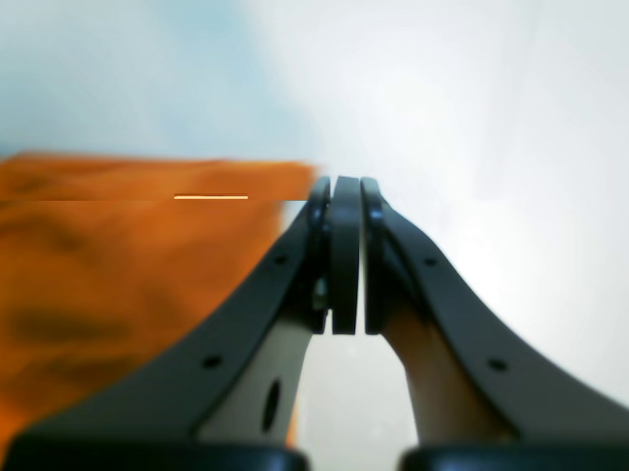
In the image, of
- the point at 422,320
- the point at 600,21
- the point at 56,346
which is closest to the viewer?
the point at 422,320

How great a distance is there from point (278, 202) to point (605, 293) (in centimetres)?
19.2

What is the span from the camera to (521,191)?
0.185m

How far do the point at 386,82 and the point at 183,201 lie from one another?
0.131 meters

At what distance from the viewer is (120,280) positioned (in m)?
0.222

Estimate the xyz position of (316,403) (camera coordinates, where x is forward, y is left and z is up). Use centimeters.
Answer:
(22.1, -0.2, -10.3)

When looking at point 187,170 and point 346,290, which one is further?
point 187,170

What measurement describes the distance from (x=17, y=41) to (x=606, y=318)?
37.2cm

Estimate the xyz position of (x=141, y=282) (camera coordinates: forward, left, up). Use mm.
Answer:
(220, 99, -28)

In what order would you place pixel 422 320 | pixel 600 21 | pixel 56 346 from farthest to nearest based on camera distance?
pixel 56 346, pixel 600 21, pixel 422 320

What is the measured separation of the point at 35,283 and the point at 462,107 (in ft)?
0.865

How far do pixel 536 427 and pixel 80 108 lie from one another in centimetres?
25.9

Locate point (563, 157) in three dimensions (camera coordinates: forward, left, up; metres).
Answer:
(0.179, -0.134, 0.042)

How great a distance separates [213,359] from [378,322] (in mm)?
50

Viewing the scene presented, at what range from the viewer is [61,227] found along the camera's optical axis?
223 mm

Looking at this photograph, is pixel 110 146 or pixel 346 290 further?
pixel 110 146

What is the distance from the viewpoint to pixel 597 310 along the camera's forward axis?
7.35 inches

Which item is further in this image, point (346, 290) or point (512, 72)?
point (512, 72)

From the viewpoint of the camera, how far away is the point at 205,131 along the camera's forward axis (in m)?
0.210

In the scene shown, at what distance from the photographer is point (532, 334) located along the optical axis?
0.640 ft

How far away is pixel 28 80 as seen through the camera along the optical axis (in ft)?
0.734

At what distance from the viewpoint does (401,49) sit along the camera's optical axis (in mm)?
186

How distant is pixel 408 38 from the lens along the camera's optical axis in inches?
7.25
